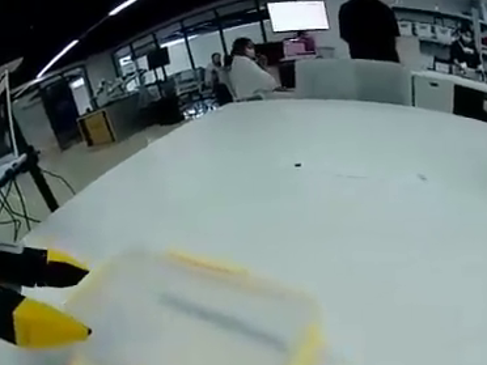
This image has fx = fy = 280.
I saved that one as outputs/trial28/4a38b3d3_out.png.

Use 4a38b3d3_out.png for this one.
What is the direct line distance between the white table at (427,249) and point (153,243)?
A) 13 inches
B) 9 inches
A
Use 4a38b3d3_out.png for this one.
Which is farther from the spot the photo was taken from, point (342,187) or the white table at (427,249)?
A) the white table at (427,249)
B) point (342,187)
B
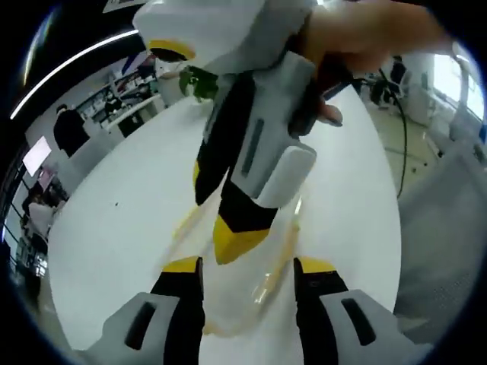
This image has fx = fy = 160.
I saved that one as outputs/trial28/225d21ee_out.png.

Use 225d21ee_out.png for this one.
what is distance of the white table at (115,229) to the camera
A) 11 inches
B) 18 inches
A
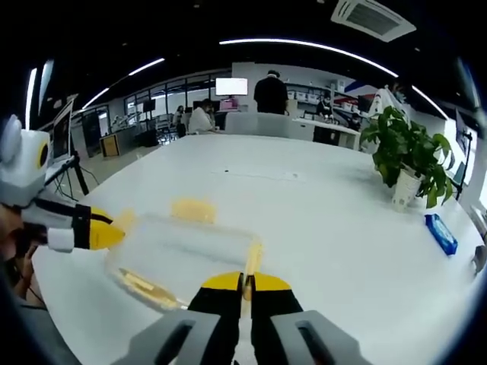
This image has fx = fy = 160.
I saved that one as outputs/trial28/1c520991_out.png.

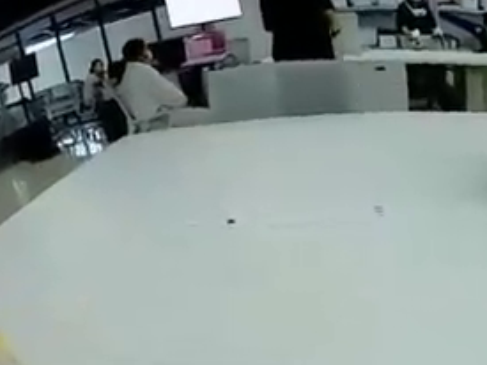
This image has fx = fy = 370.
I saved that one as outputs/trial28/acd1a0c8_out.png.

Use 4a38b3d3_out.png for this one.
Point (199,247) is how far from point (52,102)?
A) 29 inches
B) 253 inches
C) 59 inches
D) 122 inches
B
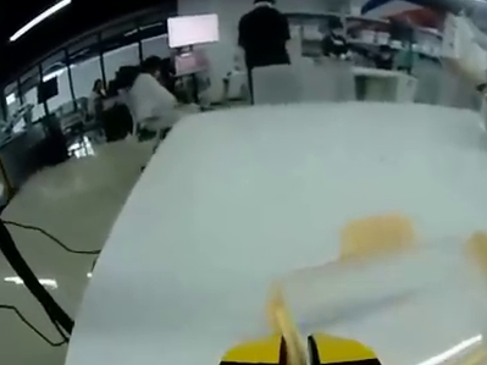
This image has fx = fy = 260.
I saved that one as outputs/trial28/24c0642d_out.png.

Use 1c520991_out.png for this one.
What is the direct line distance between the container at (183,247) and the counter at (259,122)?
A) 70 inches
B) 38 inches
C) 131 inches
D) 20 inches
B
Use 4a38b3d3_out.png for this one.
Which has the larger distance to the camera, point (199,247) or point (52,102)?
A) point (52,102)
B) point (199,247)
A
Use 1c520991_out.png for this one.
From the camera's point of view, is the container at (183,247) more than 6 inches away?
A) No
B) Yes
B
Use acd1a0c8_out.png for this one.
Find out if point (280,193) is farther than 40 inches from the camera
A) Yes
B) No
B
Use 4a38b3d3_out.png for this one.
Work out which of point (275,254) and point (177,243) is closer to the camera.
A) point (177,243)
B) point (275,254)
B
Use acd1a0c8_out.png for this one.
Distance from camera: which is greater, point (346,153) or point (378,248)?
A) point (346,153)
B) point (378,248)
A
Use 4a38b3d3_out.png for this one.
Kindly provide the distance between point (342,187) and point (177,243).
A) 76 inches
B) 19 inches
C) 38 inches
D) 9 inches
D
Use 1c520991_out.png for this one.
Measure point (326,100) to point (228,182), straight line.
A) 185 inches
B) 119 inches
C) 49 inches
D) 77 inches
A
